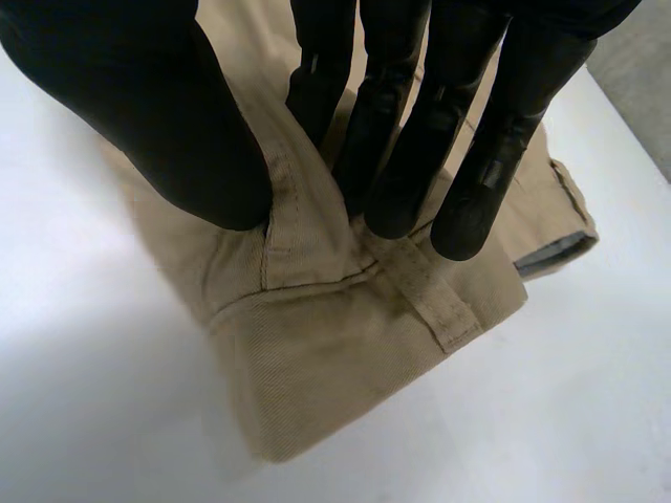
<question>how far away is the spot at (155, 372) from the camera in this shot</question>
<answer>Depth: 6.5 in.</answer>
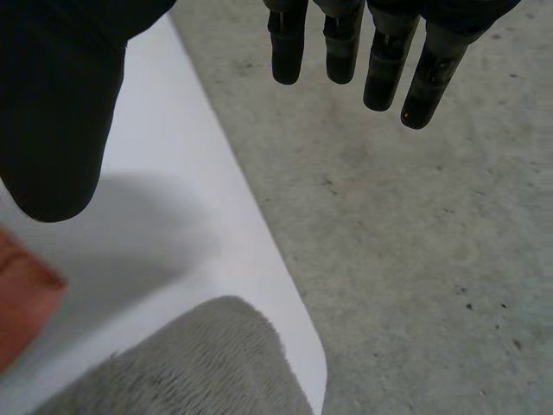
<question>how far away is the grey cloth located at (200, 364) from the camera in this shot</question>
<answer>Depth: 5.1 in.</answer>
